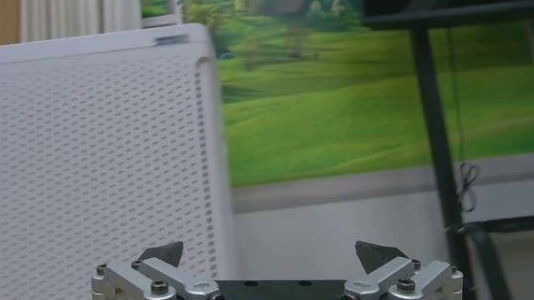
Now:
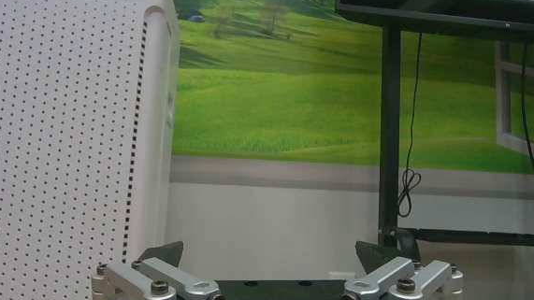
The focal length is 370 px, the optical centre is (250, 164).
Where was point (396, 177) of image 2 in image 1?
[450, 172]
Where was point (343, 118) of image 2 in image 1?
[385, 123]
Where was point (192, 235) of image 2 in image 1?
[259, 259]
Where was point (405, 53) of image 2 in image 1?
[434, 49]
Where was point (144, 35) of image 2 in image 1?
[198, 85]
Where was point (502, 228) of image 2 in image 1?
out of view
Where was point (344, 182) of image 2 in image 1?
[399, 186]
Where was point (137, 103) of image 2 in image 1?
[203, 148]
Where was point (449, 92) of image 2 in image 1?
[488, 79]
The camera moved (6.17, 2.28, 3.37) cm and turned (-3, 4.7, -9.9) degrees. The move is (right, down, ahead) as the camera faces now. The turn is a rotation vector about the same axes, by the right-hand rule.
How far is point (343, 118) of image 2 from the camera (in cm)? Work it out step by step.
Match in image 1: (385, 123)
Lens distortion: small
Without the rotation = (385, 123) rotated by (3, -4.7, 9.9) degrees = (359, 126)
Disparity in x = 359 - 343 = 16 px
Pixels from centre = 359 - 250 = 109 px
Depth = (focal length * move right - pixels from centre * move ahead) / disparity = (370 * 6.17 - 109 * 3.37) / 16 = (2282.9 - 367.33) / 16 = 1915.57 / 16 = 119.7 cm
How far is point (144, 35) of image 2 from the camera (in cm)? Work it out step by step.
Match in image 1: (198, 85)
Lens distortion: small
Without the rotation = (198, 85) rotated by (3, -4.7, 9.9) degrees = (182, 53)
Disparity in x = 182 - 144 = 38 px
Pixels from centre = 182 - 250 = -68 px
Depth = (focal length * move right - pixels from centre * move ahead) / disparity = (370 * 6.17 - (-68) * 3.37) / 38 = (2282.9 - (-229.16)) / 38 = 2512.06 / 38 = 66.1 cm
